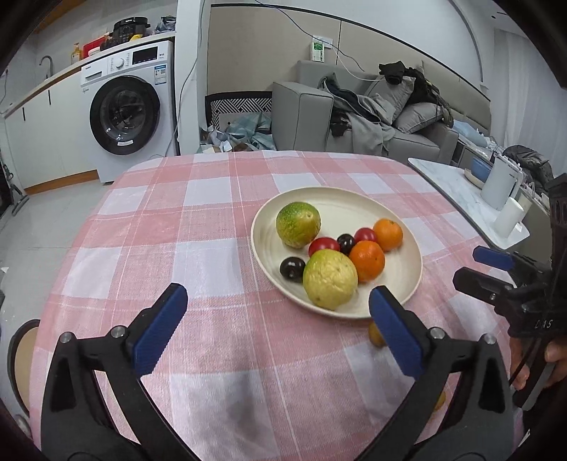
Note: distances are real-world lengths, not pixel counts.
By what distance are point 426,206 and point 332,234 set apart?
241mm

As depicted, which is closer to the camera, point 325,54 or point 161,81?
point 161,81

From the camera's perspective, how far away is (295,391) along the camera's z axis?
5.02 inches

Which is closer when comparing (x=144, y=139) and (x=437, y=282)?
(x=437, y=282)

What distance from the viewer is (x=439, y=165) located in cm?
85.2

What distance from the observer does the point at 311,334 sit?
167 mm

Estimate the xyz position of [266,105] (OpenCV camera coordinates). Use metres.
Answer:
(-0.089, -0.930, 1.558)

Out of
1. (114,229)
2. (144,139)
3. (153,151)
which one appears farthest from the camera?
(153,151)

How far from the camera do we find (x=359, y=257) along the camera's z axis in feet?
0.636

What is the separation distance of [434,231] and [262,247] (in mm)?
280

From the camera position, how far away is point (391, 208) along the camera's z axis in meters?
0.328

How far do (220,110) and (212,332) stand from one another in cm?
168.4

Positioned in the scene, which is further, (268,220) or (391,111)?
(391,111)

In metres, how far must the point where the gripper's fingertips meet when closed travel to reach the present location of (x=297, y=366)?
0.082

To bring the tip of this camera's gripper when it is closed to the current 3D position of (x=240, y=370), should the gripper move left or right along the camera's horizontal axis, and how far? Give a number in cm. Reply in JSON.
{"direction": "left", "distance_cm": 2.9}

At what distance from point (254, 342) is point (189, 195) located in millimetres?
235

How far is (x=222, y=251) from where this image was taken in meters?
0.233

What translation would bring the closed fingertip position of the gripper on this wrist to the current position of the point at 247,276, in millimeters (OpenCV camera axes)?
(-30, 19, 81)

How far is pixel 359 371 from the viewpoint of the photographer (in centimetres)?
13.9

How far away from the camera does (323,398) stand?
123 millimetres

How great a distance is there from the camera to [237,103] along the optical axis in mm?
1491

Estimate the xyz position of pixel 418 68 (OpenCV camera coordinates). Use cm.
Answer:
(135.0, -147.9, 136.5)

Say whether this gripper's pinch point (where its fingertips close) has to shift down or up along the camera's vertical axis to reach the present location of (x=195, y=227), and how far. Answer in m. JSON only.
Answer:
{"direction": "up", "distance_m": 0.028}

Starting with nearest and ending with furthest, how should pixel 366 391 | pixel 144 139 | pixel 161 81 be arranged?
1. pixel 366 391
2. pixel 161 81
3. pixel 144 139

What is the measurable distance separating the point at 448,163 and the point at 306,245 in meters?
1.799

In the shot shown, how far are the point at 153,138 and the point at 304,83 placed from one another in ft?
3.665

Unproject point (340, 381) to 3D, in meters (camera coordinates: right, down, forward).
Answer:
(0.049, 0.126, 0.134)
